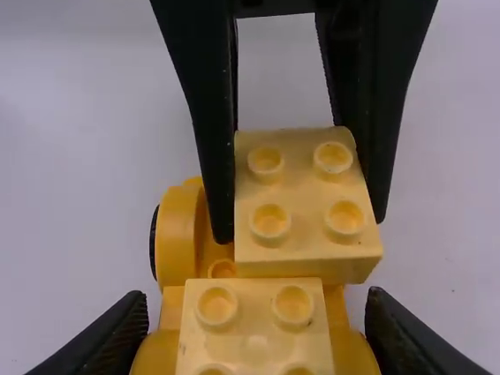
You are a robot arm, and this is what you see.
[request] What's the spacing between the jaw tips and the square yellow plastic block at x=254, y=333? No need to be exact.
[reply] Looks like 2cm.
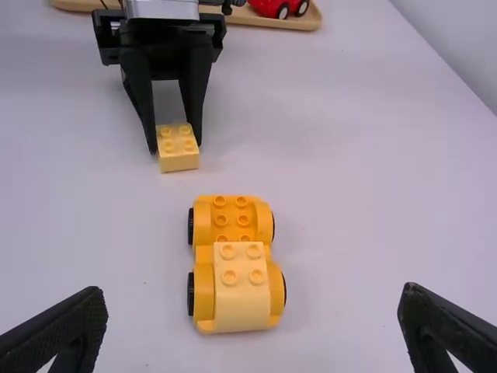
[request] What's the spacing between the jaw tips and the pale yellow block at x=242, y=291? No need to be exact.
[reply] Looks like 8cm.
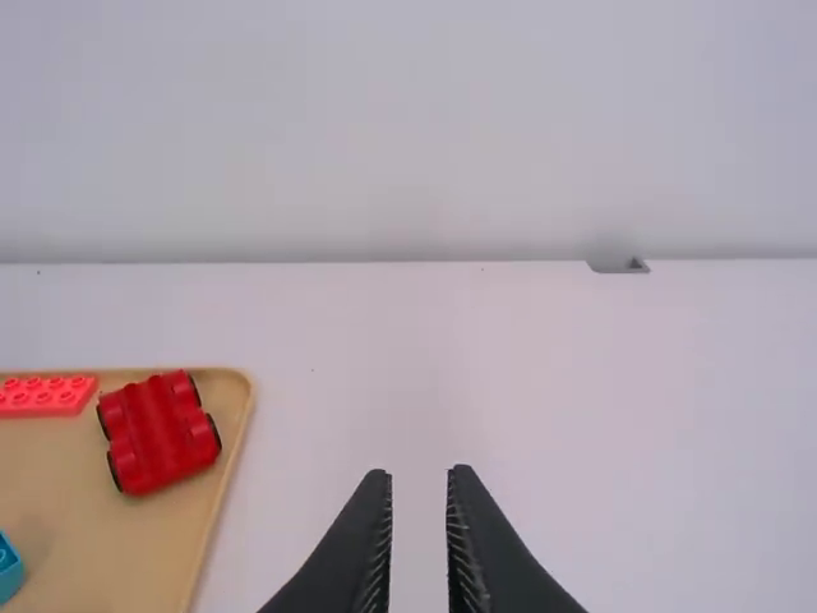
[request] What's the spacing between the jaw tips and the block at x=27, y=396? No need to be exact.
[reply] Looks like 39cm.
